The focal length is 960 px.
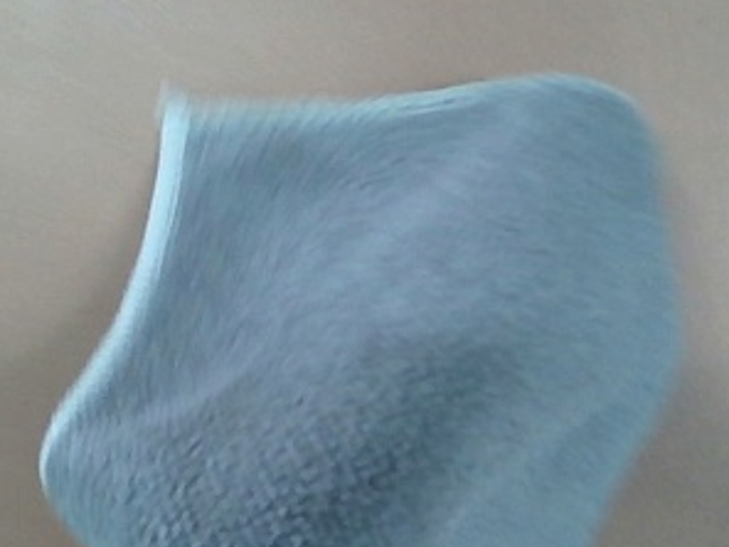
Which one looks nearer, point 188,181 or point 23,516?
point 188,181

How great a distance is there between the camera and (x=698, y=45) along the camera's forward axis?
216mm

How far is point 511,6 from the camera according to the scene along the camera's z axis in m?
0.215

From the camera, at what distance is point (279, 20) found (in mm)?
215

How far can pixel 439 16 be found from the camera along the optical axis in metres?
0.215

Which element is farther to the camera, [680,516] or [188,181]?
[680,516]

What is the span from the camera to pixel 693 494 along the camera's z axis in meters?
0.224

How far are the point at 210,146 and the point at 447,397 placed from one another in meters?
0.076

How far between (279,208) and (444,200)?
34 mm

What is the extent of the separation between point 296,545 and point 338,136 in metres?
0.089

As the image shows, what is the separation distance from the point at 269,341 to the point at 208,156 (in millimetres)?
48

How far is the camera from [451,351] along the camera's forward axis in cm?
18.0

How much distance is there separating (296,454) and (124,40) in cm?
10.5

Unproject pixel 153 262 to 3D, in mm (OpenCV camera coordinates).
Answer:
(-43, -2, 196)

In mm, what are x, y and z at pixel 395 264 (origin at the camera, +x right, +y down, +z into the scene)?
(6, -1, 189)

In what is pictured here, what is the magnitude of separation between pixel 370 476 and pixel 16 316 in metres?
0.102

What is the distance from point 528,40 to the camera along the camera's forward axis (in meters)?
0.216

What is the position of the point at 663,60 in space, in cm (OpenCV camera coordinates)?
(6.6, -4.7, 21.6)

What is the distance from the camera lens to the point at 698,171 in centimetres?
21.9

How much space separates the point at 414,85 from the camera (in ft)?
0.710
